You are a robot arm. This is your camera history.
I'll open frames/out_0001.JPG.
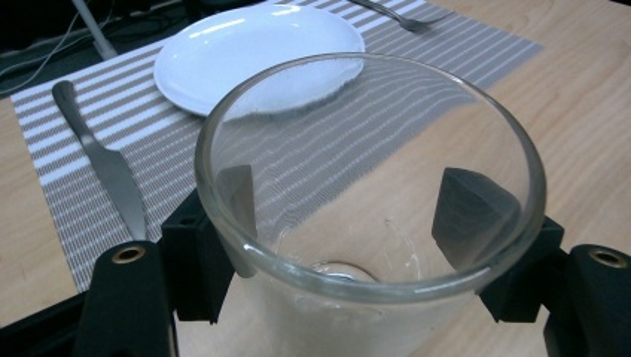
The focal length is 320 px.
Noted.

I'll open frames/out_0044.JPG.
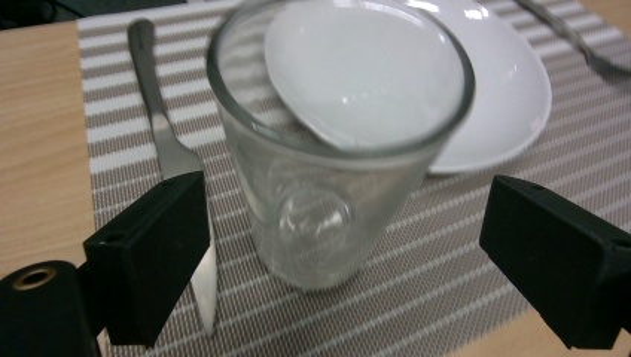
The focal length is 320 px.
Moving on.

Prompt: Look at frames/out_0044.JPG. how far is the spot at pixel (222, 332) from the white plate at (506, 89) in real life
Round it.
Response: 0.24 metres

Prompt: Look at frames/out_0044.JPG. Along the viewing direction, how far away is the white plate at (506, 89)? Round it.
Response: 0.23 metres

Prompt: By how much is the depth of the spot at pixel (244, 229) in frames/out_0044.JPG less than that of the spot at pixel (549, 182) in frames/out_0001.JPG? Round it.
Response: 0.05 metres

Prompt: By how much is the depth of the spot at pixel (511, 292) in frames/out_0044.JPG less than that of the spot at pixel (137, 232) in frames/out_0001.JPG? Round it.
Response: 0.05 metres

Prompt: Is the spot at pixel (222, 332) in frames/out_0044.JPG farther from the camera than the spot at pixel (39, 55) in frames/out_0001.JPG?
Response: no

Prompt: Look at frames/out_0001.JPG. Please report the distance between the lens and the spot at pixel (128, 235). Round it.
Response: 0.21 metres

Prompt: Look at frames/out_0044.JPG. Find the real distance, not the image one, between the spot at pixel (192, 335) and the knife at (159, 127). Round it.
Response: 0.12 metres

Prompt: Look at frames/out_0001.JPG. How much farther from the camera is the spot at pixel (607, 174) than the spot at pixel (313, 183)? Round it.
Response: 0.08 metres

